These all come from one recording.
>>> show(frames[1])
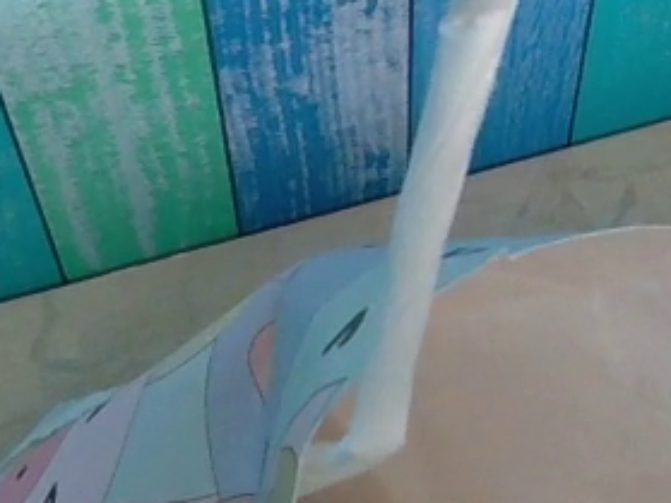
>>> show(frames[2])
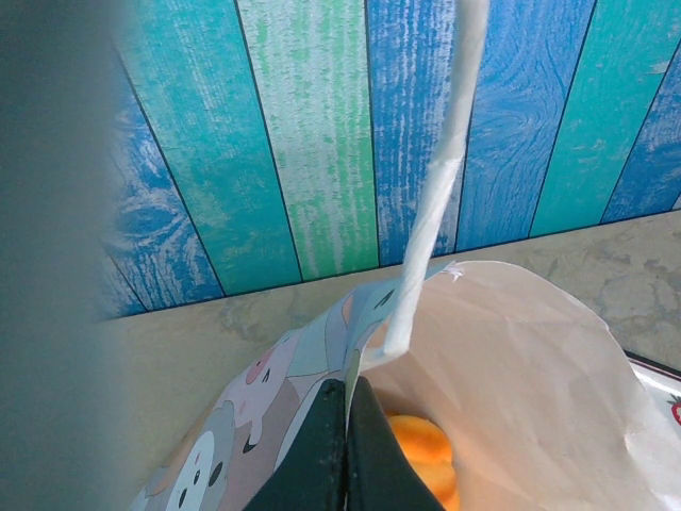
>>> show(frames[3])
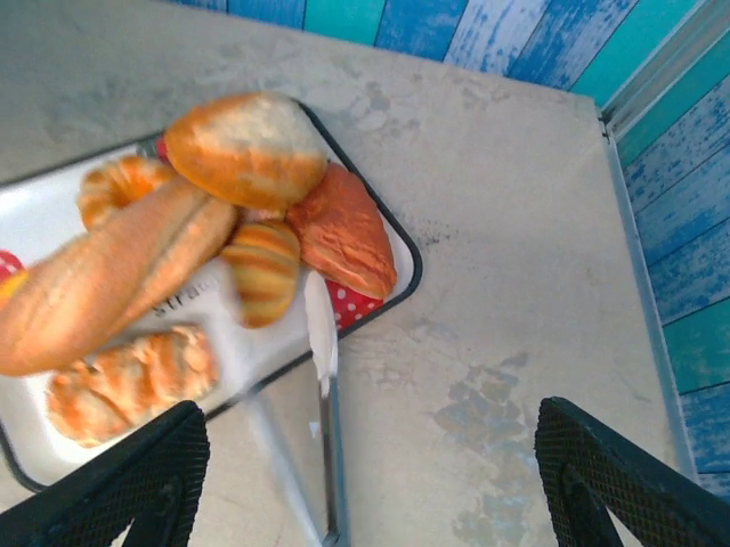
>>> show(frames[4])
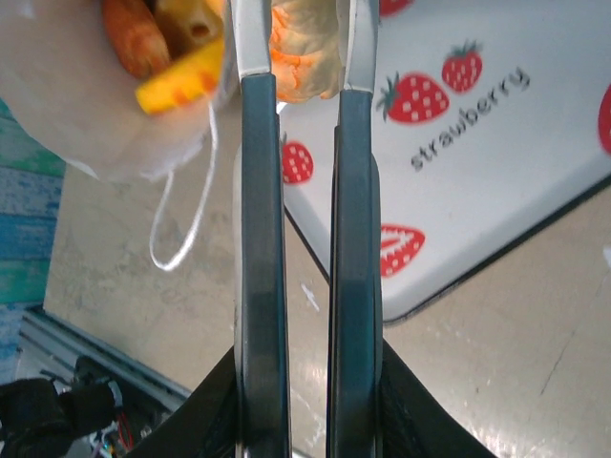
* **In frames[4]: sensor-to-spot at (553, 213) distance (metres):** 0.270
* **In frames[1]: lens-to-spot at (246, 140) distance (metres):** 0.457
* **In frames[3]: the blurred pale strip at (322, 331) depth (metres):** 0.379
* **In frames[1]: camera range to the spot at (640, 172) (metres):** 0.495
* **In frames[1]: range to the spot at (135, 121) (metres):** 0.428
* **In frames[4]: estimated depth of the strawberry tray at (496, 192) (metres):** 0.291
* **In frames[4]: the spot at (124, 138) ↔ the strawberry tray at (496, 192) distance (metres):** 0.317
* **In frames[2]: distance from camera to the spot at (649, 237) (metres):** 0.476
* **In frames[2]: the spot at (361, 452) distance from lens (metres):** 0.062
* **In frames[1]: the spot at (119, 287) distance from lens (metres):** 0.457
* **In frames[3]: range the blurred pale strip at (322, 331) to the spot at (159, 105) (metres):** 0.298
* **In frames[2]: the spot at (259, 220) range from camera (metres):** 0.436
